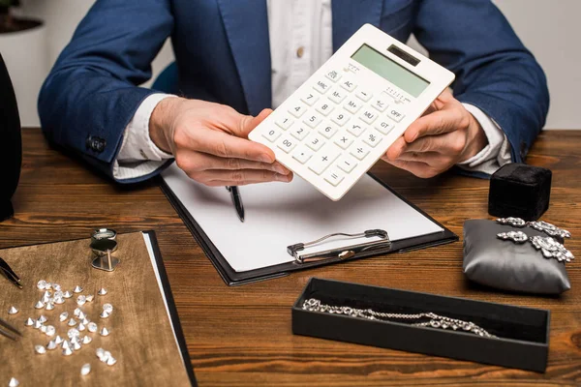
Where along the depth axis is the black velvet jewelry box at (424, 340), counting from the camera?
I'd say 84.2 centimeters.

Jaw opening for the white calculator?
It's about 10.2 centimeters across.

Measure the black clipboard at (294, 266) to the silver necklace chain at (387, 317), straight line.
Just about 12.2 centimeters.

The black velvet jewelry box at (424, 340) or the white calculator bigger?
The black velvet jewelry box, by longest dimension.

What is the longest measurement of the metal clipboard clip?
Roughly 9.4 centimeters.

